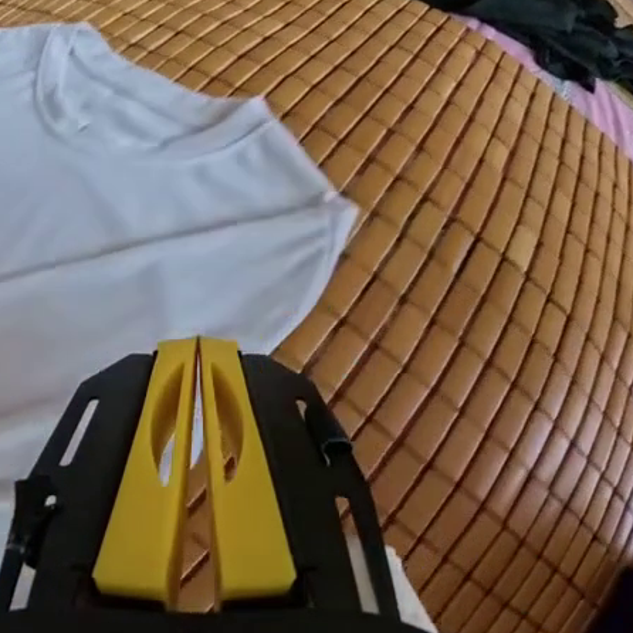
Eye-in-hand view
What distance is there between the surface at (209, 134) and the surface at (111, 151)? (Unit: cm)
6.9 cm.
Between the surface at (315, 481) and the surface at (256, 222), how far is it? (Unit: cm)
19.1 cm.
distance from camera to the surface at (48, 349)? (Unit: cm)
19.2 cm.
Give me the direct distance from the surface at (463, 107) to the surface at (48, 349). (Unit: cm)
36.9 cm.
So which is further, the surface at (463, 107) or the surface at (315, 481)?
The surface at (463, 107).
Say which is nearer to the lens: the surface at (73, 544) or the surface at (209, 134).
The surface at (73, 544).
I need to know if the surface at (111, 151) is closer than 43 cm to the camera. Yes or no?
Yes.
